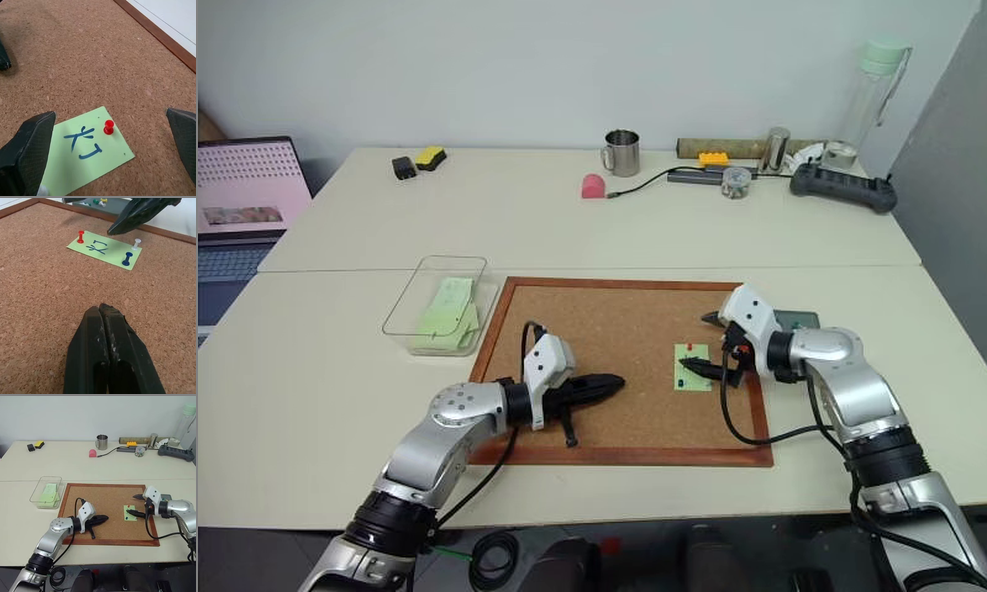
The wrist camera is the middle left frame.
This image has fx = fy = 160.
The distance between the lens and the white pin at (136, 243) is 17.7cm.
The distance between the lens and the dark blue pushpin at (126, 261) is 16.1cm.
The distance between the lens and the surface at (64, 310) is 11.2cm.
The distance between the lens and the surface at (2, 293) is 11.5cm.
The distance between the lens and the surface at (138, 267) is 16.1cm.
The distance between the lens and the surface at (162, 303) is 13.1cm.
